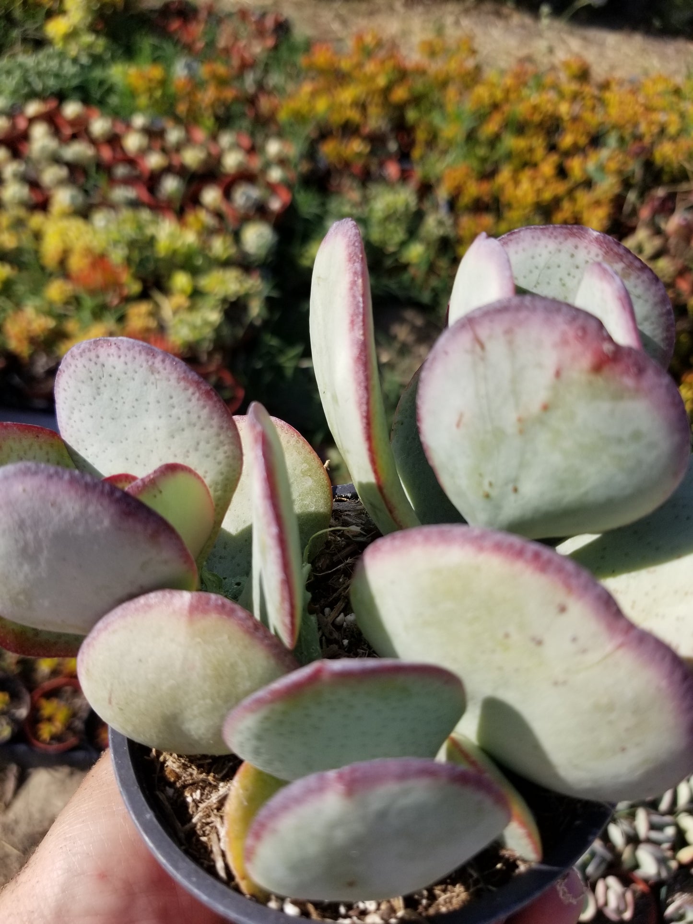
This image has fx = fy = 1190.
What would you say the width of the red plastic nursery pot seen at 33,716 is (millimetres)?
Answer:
60 mm
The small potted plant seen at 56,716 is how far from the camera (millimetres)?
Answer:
920 mm
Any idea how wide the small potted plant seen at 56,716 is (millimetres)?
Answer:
61 mm
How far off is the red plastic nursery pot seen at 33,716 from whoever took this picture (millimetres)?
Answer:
929 mm
